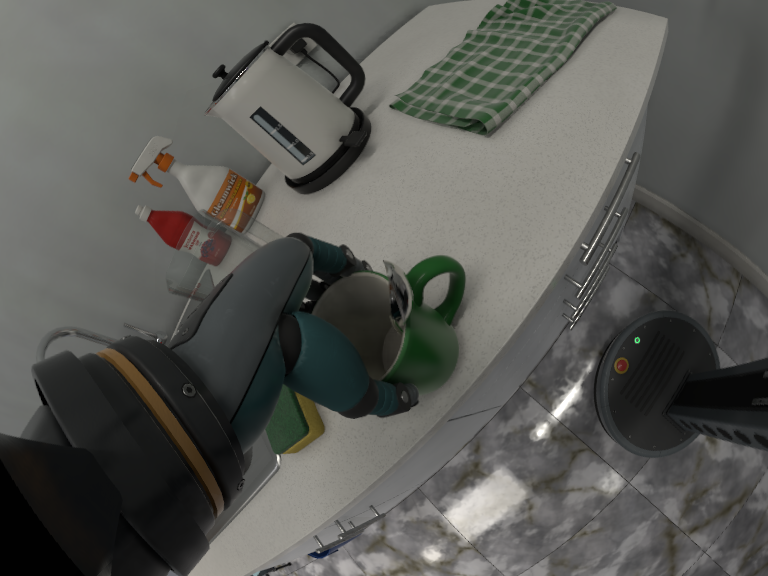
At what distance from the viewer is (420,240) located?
299mm

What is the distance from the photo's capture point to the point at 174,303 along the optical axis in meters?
0.640

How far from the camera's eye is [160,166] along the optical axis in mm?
371

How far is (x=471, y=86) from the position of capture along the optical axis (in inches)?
13.04

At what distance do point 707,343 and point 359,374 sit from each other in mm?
1037

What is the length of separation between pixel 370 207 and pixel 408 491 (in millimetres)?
919

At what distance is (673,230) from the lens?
0.753 meters

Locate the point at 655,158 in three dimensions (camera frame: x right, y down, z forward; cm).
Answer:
(95.0, -45.3, 63.1)

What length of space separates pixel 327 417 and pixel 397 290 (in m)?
0.227

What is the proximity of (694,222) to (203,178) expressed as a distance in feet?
5.040

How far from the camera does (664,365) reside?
0.542 meters

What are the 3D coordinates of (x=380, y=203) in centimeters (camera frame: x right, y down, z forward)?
(-0.4, -10.4, 35.0)

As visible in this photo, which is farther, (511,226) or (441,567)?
(441,567)

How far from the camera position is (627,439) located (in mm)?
541

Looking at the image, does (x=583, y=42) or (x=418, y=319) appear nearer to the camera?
(x=418, y=319)

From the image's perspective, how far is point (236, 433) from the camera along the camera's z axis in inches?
2.57

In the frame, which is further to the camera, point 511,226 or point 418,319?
point 511,226

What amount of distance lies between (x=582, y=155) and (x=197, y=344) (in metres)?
0.329

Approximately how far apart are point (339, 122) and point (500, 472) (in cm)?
117.9

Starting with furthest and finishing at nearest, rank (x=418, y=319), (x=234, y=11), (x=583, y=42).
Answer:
(x=234, y=11)
(x=583, y=42)
(x=418, y=319)

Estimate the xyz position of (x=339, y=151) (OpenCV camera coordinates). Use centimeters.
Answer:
(-6.6, -20.2, 39.6)

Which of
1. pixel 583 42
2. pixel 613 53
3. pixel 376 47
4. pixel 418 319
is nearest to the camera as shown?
pixel 418 319

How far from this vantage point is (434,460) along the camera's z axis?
660 millimetres
